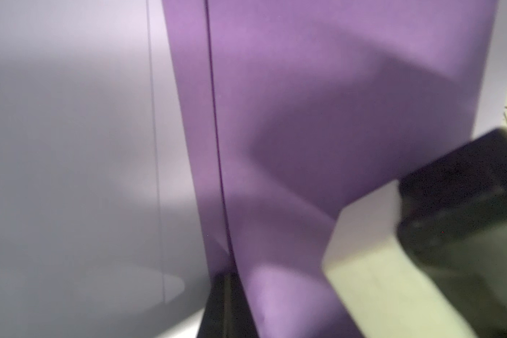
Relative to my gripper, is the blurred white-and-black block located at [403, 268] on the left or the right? Right
